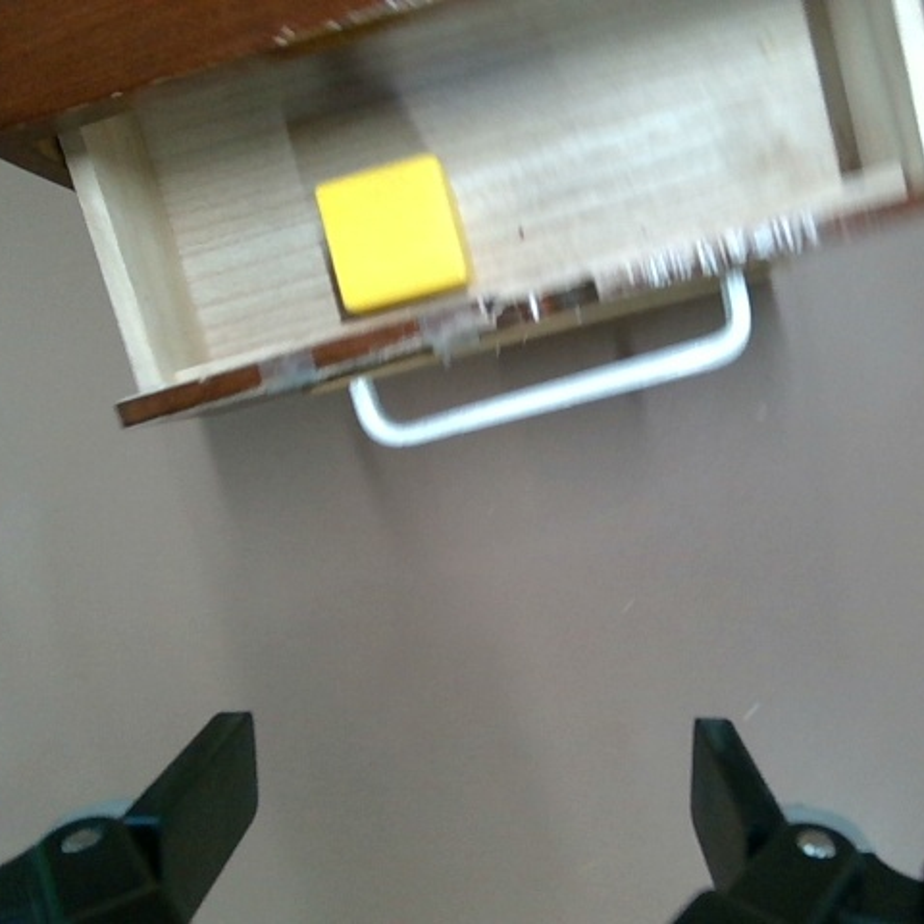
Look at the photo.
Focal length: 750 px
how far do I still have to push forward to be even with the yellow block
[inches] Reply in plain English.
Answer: Approximately 5.3 in.
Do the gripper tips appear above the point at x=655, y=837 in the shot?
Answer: Yes.
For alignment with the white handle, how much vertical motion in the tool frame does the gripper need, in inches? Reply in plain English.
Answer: Nudge it 3.4 in up.
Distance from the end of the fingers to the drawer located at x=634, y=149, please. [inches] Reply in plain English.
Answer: Close to 10.1 in.
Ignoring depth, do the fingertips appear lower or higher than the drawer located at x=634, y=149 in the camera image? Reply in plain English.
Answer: The fingertips are lower in the camera image.
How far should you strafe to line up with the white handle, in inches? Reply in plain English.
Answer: It's 2.9 in right.
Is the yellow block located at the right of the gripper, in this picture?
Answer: no
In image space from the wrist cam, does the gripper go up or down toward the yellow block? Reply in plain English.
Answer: Looks like up.
